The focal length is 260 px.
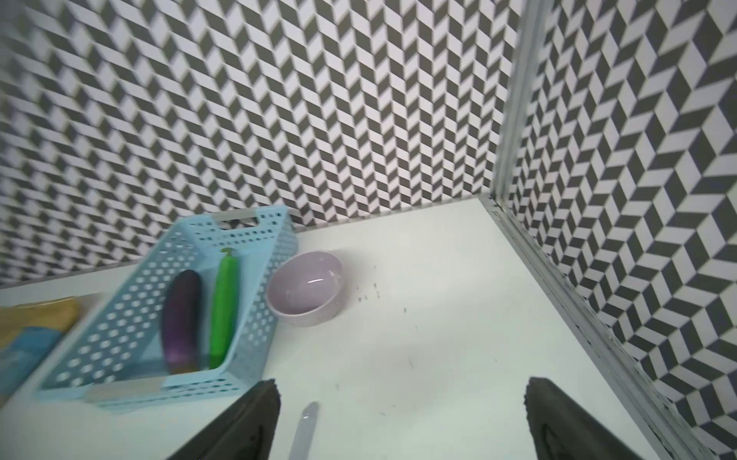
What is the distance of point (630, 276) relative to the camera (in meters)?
0.339

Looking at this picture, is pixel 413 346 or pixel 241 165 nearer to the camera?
pixel 413 346

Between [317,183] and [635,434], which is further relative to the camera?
[317,183]

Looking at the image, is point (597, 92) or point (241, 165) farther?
point (241, 165)

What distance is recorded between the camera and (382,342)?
361 mm

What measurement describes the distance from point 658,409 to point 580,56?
1.396ft

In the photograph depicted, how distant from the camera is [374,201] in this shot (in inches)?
22.62

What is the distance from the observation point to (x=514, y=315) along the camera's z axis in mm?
374

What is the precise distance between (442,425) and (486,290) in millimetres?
195

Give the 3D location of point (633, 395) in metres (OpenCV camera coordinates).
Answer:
(0.292, 0.171, 0.303)

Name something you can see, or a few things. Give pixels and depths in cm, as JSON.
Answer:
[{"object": "smooth green vegetable", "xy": [223, 310], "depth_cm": 40.1}, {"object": "round lilac bowl", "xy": [315, 314], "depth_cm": 35.1}, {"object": "glossy purple aubergine", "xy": [181, 318], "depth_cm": 37.8}]

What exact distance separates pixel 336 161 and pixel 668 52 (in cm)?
45.5

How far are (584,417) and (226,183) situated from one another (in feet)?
1.878

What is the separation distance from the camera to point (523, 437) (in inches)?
10.70

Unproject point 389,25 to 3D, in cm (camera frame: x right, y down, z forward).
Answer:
(0.3, -30.6, 39.0)

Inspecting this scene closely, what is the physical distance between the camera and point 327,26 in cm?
37.7

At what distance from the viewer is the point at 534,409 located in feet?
0.275

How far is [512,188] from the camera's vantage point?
1.836 feet
